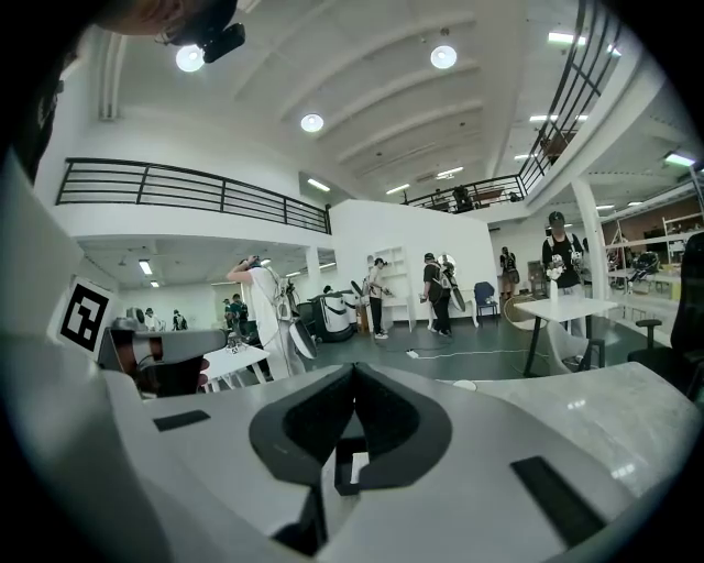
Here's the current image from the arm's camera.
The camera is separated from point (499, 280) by 4.6 meters.
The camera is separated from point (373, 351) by 2.8 meters.
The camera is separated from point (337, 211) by 4.8 meters.
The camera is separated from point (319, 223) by 5.0 meters.
